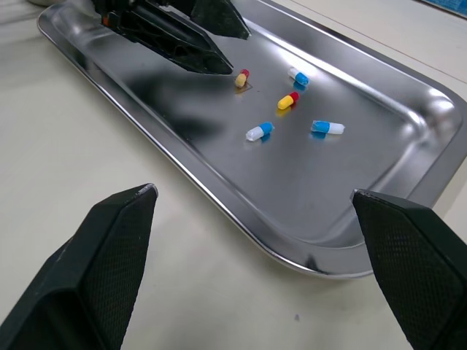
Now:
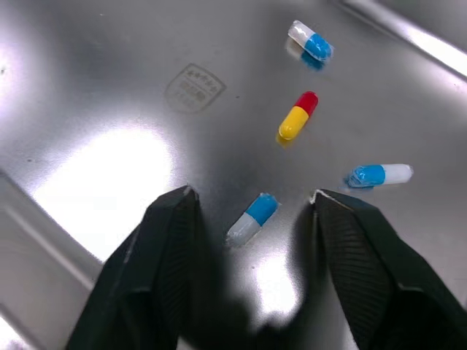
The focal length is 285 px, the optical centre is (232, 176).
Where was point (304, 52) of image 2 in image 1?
[295, 81]
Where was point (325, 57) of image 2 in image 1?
[305, 83]
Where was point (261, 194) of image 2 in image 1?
[266, 121]
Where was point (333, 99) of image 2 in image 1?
[308, 100]
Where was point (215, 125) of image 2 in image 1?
[245, 99]
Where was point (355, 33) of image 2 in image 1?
[324, 79]
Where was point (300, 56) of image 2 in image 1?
[293, 84]
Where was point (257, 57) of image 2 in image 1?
[270, 79]
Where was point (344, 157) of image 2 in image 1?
[311, 120]
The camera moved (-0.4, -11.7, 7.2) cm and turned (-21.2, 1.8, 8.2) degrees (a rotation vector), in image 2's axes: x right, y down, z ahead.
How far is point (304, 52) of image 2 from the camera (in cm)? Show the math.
In image 1: (295, 81)
Lens distortion: small
With the camera's turn undone = (295, 81) rotated by (21.2, -1.8, -8.2) degrees = (273, -69)
Shift in y = -69 − 52 = -121 px
Pixels from centre = -69 − 176 = -245 px
Depth = (focal length × move down − pixels from centre × move ahead) ÷ shift = (285 × (-11.7) − (-245) × 7.2) ÷ (-121) = (-3334.5 − (-1764)) ÷ (-121) = -1570.5 ÷ (-121) = 13.0 cm
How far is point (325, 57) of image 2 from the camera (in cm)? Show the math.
In image 1: (305, 83)
Lens distortion: small
With the camera's turn undone = (305, 83) rotated by (21.2, -1.8, -8.2) degrees = (286, -68)
Shift in y = -68 − 57 = -125 px
Pixels from centre = -68 − 176 = -244 px
Depth = (focal length × move down − pixels from centre × move ahead) ÷ shift = (285 × (-11.7) − (-244) × 7.2) ÷ (-125) = (-3334.5 − (-1756.8)) ÷ (-125) = -1577.7 ÷ (-125) = 12.6 cm
